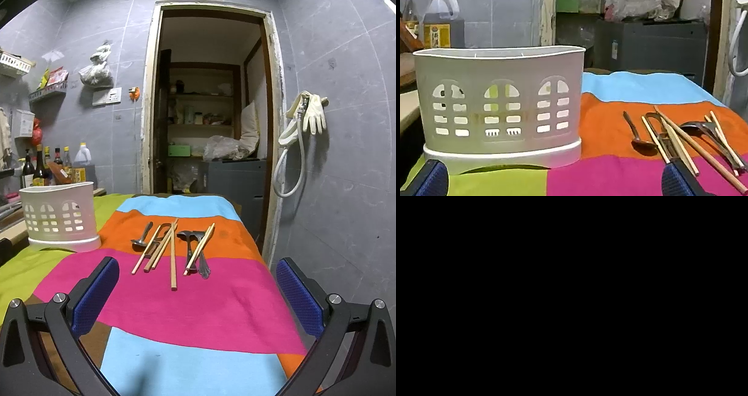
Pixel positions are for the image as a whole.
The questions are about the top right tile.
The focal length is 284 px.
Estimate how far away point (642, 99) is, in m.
0.522
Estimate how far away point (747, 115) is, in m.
0.970
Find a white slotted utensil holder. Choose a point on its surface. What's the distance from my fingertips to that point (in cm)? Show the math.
Where the fingertips would meet: at (551, 158), depth ≈ 13.1 cm
White slotted utensil holder: at (498, 102), depth ≈ 27.6 cm
Ahead = object depth − fingertip depth = 27.6 − 13.1 = 14.5 cm
Right of the fingertips ≈ -5.3 cm
Down from the fingertips ≈ -1.7 cm
Distance = √(ahead² + right² + down²) = √(14.5² + (-5.3)² + (-1.7)²) = 15.5 cm
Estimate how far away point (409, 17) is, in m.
0.873
